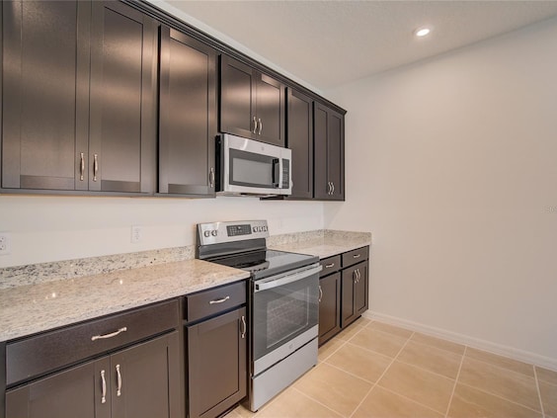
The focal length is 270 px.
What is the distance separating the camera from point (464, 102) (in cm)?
268

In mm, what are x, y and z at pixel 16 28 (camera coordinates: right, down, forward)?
(-1113, -766, 1088)

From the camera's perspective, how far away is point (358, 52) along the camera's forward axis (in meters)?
2.69

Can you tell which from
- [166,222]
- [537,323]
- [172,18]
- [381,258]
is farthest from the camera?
[381,258]

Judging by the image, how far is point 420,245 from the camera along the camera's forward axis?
2.95 metres

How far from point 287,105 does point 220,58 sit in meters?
0.81

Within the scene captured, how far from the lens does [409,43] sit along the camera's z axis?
2.55 m

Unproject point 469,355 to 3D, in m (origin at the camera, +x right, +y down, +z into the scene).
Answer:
(1.70, 1.31, 2.52)

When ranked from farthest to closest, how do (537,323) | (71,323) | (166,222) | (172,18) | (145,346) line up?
(537,323) → (166,222) → (172,18) → (145,346) → (71,323)

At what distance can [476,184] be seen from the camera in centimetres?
263

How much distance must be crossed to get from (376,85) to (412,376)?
2916 mm

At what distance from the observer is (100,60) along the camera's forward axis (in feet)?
4.42

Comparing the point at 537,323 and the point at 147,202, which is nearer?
the point at 147,202

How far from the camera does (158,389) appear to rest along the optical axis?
1.29 m

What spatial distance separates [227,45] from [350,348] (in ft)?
9.12

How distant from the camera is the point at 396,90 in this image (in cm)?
306

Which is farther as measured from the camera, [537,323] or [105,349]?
[537,323]

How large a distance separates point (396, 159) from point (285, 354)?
7.61 ft

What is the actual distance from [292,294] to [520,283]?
2030mm

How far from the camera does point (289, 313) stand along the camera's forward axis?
6.63ft

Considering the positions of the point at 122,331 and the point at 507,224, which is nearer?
the point at 122,331

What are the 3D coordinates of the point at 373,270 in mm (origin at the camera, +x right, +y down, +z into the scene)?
(1114, 724, 3258)

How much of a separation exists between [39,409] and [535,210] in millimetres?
3431
